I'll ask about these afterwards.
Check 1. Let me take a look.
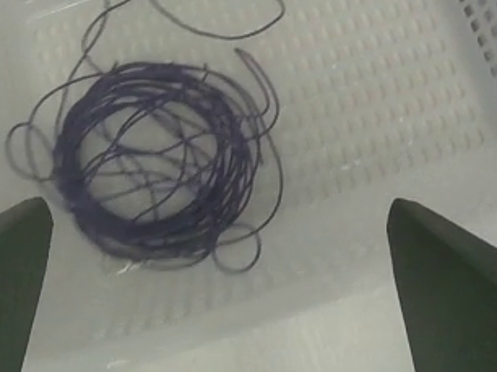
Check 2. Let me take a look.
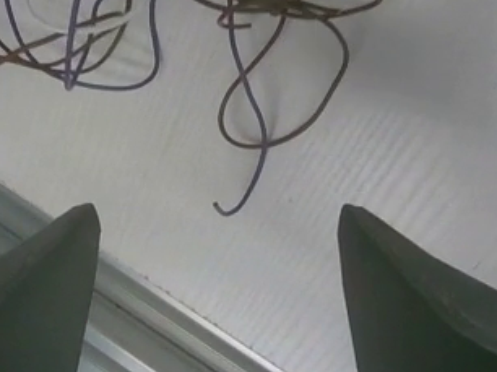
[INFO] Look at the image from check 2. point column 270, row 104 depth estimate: 10 in
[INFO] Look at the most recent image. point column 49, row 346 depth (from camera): 4 in
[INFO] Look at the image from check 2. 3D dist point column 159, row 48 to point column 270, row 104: 2 in
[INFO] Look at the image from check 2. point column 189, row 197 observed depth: 11 in
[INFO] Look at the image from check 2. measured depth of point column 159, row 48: 10 in
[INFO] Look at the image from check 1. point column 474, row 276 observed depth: 4 in
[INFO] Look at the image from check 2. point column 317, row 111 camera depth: 9 in
